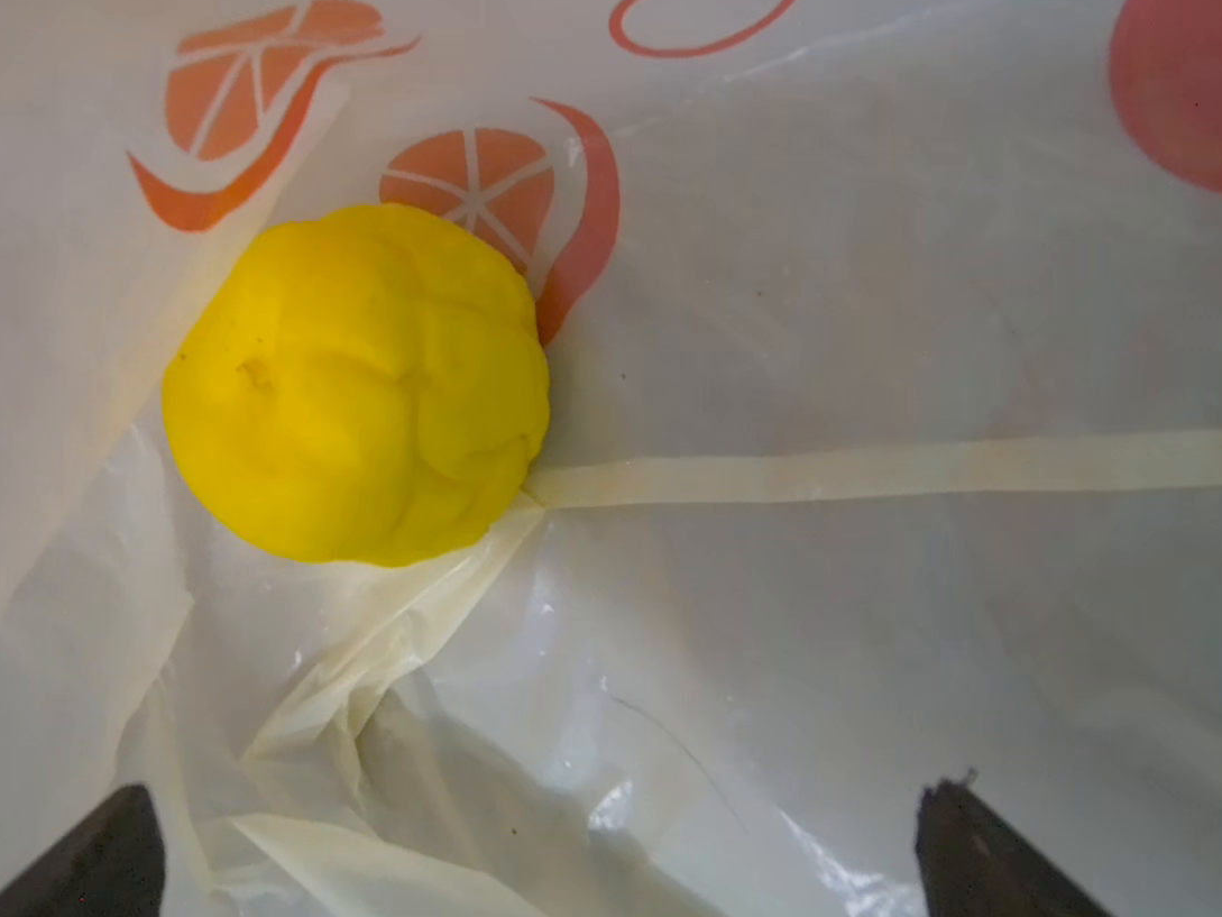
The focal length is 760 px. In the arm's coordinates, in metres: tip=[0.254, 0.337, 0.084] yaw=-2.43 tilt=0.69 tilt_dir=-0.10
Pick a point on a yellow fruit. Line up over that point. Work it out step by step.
Yellow fruit: at (357, 382)
Spot straight below the gripper: (704, 662)
Gap right in the image: about -0.041 m
Gap up in the image: about 0.053 m
Image right, in the arm's axes = (cos(yaw), sin(yaw)) = (cos(-2.43), sin(-2.43)) = (-0.757, -0.653)
Image up, in the arm's axes = (-sin(yaw), cos(yaw)) = (0.653, -0.757)
Move = gap right * image right + gap up * image up = -0.041 * (-0.757, -0.653) + 0.053 * (0.653, -0.757) = (0.066, -0.013) m
Goal = tip + move = (0.254, 0.337) + (0.066, -0.013) = (0.320, 0.324) m
Length of the move = sqrt(0.066^2 + (-0.013)^2) = 0.067 m
Lined up before the move (within 0.02 m)? 0.067 >= 0.02, so no
